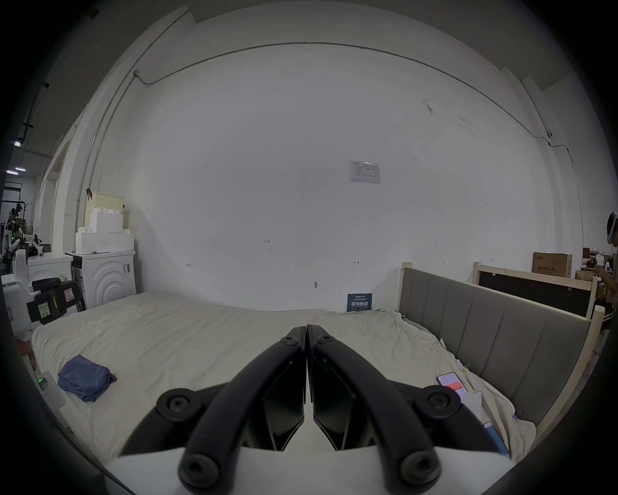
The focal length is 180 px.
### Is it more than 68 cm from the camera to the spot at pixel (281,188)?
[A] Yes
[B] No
[A] Yes

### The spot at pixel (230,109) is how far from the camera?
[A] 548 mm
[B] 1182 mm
[B] 1182 mm

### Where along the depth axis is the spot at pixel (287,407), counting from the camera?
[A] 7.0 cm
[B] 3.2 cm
[A] 7.0 cm

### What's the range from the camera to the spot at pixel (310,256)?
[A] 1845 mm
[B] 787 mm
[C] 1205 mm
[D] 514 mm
[C] 1205 mm

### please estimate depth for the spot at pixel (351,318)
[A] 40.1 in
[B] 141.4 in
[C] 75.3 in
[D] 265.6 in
[A] 40.1 in

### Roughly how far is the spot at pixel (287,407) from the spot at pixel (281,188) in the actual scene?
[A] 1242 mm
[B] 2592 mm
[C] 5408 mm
[A] 1242 mm

